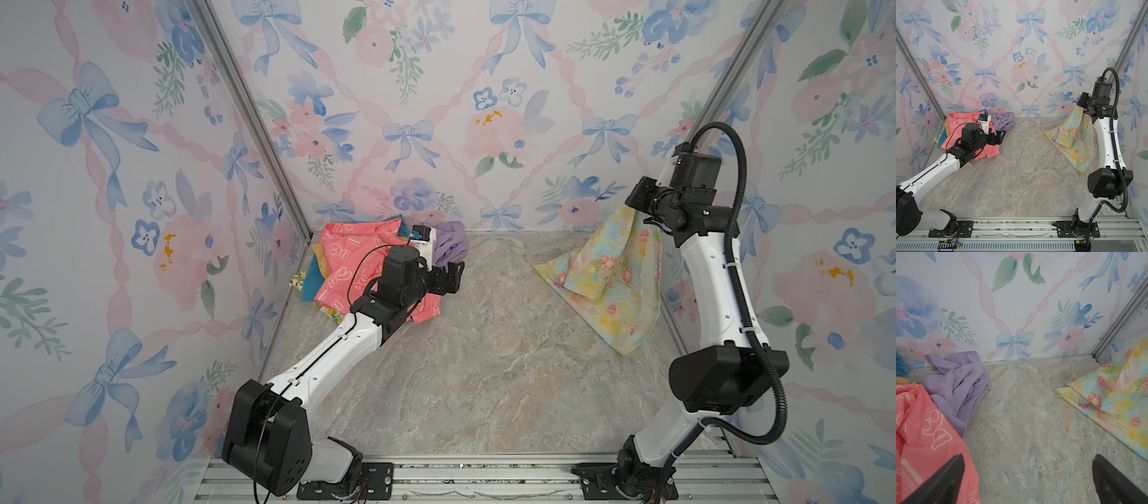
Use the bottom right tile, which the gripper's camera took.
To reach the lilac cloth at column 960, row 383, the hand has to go left.
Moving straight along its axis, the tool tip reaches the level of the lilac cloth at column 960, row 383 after 0.256 meters.
